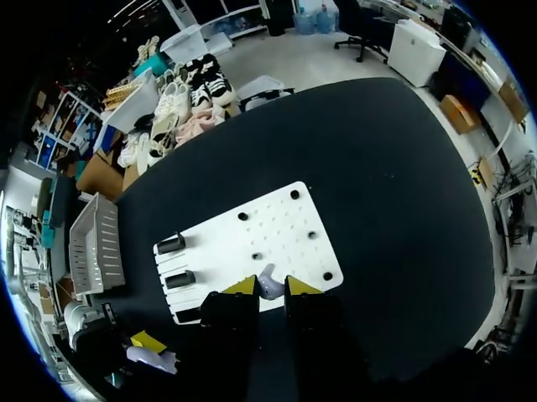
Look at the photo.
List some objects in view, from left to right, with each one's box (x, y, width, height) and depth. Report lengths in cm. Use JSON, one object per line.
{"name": "white sneaker", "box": [117, 134, 23, 34], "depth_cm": 67.1}
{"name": "cardboard box", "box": [123, 163, 16, 29], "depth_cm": 69.4}
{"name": "white sneaker", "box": [148, 132, 27, 35], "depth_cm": 59.0}
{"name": "white plastic board", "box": [154, 182, 189, 142], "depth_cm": 24.4}
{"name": "white sneaker", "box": [154, 82, 37, 52], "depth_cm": 63.2}
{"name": "black and white sneaker", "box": [181, 59, 22, 26], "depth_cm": 70.2}
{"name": "black and white sneaker", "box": [190, 74, 22, 40], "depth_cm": 62.4}
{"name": "black and white sneaker", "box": [203, 64, 33, 43], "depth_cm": 60.8}
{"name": "white plastic basket", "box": [237, 75, 47, 25], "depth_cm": 127.4}

